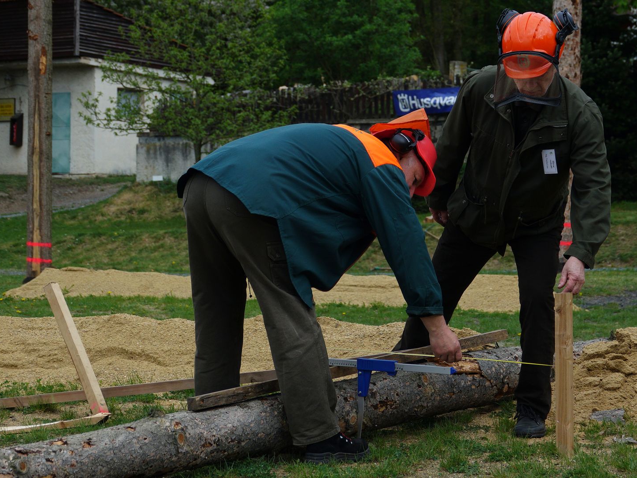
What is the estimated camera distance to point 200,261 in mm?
3789

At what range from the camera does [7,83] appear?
2546 centimetres

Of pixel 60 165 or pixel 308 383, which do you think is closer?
pixel 308 383

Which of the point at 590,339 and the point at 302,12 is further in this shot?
the point at 302,12

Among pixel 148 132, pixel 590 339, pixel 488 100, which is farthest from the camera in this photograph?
pixel 148 132

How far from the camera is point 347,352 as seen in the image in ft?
20.0

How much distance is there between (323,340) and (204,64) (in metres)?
15.7

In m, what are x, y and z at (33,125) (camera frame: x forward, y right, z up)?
(11.30, -4.23, 1.69)

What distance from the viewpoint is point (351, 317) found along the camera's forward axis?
8.75 metres

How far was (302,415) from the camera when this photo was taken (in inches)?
140

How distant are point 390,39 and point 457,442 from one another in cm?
2466

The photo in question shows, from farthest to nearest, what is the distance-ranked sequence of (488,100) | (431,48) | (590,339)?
(431,48) > (590,339) > (488,100)

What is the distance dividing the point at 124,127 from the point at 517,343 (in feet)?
56.8

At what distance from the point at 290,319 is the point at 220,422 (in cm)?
58

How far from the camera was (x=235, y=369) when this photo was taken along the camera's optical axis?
158 inches

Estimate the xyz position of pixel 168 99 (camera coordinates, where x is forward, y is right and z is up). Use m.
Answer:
(19.25, -3.81, 3.53)

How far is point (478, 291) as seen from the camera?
33.9ft

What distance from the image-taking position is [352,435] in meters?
4.09

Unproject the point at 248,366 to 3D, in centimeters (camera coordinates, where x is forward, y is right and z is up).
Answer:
(602, -56, -101)

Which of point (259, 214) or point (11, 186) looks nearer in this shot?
point (259, 214)

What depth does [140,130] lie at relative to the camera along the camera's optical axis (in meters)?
19.4

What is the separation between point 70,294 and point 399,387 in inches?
291

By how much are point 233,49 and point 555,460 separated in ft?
52.8
